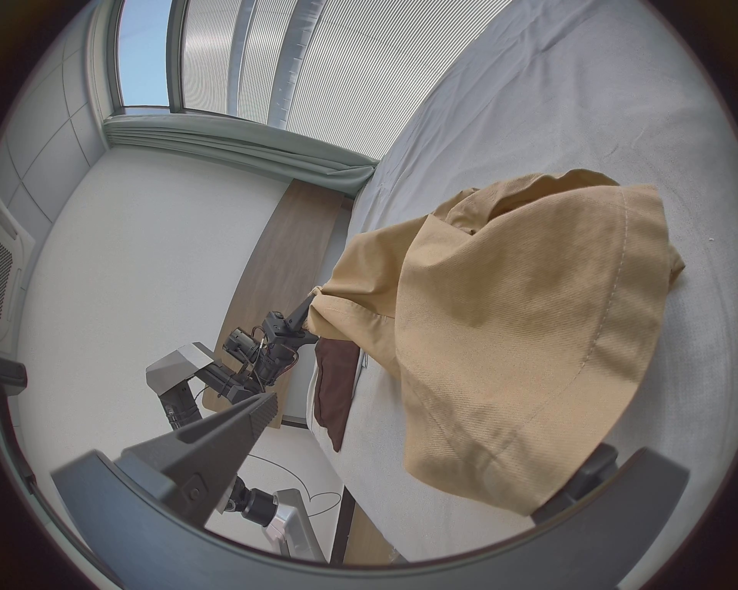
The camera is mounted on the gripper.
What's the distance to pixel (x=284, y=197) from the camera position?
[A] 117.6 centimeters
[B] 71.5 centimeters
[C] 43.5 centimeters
A
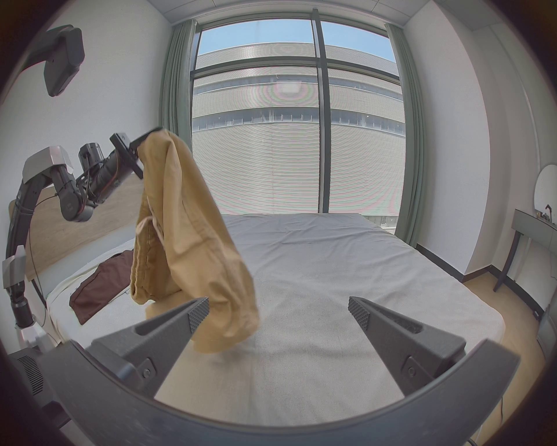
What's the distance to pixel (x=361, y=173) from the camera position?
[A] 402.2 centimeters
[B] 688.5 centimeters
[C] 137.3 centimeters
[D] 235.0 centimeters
C
